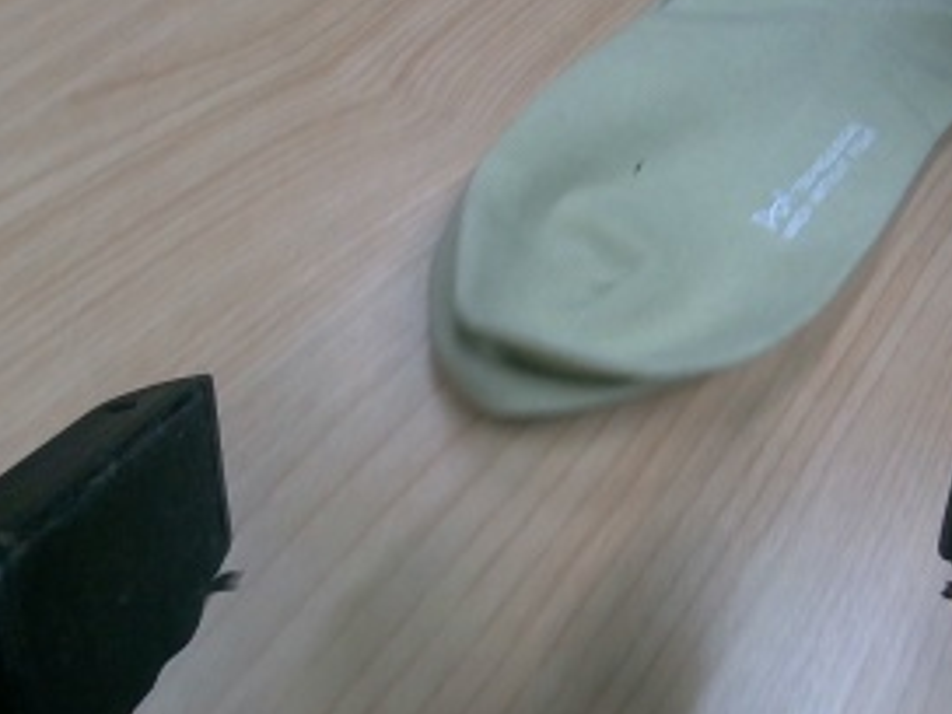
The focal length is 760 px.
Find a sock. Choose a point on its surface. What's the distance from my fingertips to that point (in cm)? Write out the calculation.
Where the fingertips would meet: pixel (579, 436), depth ≈ 11.4 cm
Sock: pixel (687, 190), depth ≈ 17.1 cm
Ahead = object depth - fingertip depth = 17.1 - 11.4 = 5.7 cm
Right of the fingertips ≈ 2.9 cm
Down from the fingertips ≈ -5.1 cm
Straight-line distance = √(ahead² + right² + down²) = √(5.7² + 2.9² + (-5.1)²) = 8.2 cm
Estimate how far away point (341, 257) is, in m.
0.158
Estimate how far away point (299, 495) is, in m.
0.134
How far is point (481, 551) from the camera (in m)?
0.133
